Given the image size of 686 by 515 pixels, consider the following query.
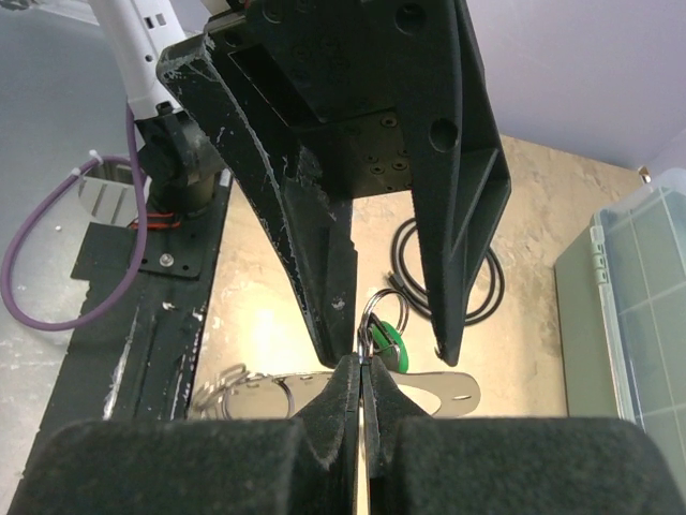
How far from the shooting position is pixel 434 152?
0.135m

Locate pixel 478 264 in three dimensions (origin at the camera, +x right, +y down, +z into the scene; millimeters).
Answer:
(52, 3, 176)

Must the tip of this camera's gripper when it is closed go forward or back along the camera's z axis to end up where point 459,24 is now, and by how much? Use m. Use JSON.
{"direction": "back", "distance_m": 0.024}

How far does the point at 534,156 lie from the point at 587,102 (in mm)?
119

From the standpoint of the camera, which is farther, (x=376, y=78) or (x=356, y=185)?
(x=356, y=185)

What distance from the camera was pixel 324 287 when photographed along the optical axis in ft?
0.580

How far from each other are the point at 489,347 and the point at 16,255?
51.0cm

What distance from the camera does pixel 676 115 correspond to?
763mm

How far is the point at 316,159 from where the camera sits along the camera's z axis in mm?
188

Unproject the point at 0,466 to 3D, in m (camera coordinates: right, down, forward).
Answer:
(-0.266, 0.163, 0.371)

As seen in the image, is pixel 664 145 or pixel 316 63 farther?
pixel 664 145

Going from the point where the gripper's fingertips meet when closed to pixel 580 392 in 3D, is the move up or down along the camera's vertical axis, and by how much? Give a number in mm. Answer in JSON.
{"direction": "down", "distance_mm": 126}

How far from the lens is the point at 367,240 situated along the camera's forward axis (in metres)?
0.585

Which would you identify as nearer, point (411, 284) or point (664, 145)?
point (411, 284)

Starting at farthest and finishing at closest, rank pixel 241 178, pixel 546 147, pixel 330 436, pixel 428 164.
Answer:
pixel 546 147 → pixel 241 178 → pixel 428 164 → pixel 330 436

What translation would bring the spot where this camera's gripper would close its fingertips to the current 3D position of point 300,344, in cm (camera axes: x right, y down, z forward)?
(-5.1, 6.4, 34.5)

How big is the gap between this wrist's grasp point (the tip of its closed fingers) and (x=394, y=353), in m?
0.025

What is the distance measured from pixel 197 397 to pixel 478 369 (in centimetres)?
30.9

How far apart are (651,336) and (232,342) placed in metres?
0.417

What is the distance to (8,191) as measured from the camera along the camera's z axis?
0.486m

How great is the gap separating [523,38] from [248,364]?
1.909 ft

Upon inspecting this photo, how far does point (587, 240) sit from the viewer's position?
56.4 cm

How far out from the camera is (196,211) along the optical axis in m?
0.518

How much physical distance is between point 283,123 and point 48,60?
56.7 cm

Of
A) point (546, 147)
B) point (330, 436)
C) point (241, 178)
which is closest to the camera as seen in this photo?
point (330, 436)

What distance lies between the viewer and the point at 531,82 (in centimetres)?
71.5

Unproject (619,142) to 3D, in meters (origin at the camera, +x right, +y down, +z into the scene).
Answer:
(0.501, -0.209, 0.815)
